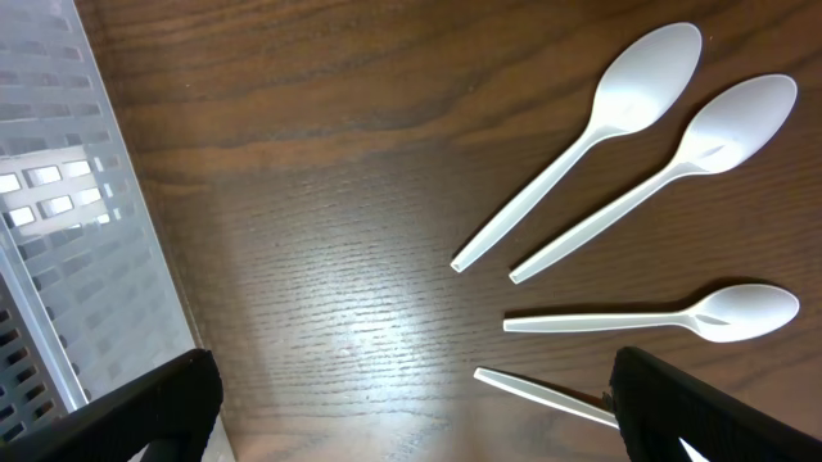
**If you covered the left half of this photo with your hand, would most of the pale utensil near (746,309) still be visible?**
yes

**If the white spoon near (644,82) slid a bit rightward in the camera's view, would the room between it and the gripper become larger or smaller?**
larger

